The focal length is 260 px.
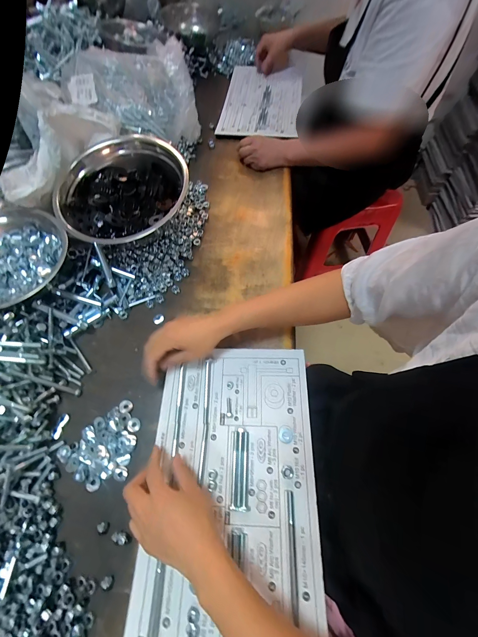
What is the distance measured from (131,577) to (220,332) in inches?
13.55

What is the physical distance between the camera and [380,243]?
1.151m

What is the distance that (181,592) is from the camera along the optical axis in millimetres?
335

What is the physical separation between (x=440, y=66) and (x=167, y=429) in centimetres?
93.5

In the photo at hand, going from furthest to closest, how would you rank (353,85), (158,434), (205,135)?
(205,135), (353,85), (158,434)

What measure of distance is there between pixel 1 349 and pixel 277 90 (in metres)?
0.998

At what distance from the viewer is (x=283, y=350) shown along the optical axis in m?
0.457

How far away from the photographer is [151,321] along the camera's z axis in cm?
50.5

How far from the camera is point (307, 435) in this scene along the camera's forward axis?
402 millimetres

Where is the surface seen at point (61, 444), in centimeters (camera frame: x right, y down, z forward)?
(-27.6, 19.7, 41.0)

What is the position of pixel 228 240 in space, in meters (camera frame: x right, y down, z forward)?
(-0.025, -0.176, 0.593)

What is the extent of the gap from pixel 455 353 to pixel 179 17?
4.234 feet

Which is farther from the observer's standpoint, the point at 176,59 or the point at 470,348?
the point at 176,59

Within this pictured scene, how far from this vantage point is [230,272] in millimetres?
552

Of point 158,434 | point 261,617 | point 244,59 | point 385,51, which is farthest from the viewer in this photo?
point 244,59

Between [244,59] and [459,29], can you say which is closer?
[459,29]

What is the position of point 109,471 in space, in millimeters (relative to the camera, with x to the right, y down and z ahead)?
(-194, 229, 394)

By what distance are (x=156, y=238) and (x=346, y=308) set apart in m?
0.392

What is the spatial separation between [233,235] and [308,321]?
0.941 feet

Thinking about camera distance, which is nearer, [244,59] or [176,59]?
[176,59]

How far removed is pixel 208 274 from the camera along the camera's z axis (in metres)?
0.552

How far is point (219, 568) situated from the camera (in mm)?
273

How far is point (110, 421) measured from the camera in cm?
41.8
